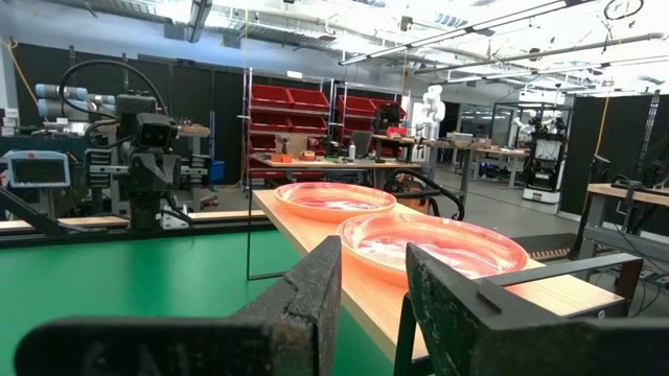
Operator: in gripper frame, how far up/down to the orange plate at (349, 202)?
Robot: 12.9 centimeters down.
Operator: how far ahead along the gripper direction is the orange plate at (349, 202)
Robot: 34.9 centimeters.
